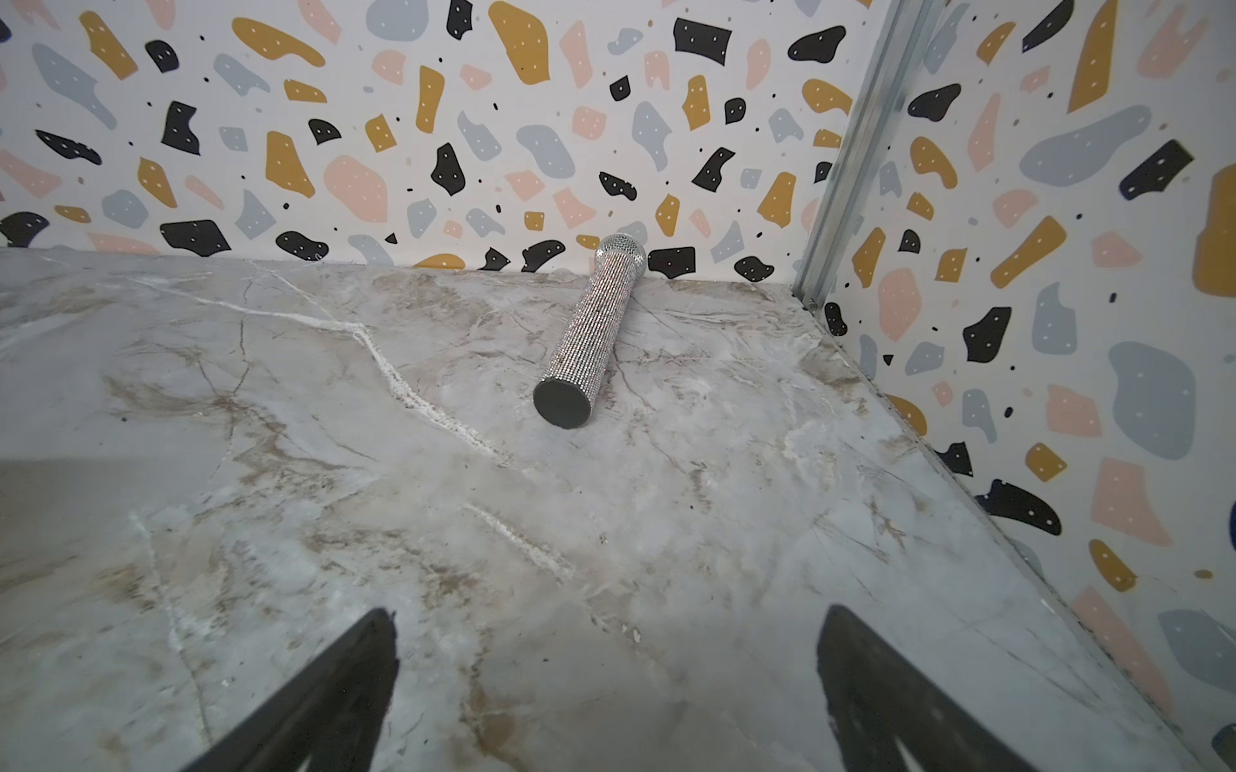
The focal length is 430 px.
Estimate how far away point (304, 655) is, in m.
0.172
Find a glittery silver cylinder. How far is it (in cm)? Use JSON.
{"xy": [564, 395], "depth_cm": 26.7}
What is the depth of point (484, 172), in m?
0.434
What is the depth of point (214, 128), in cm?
39.2
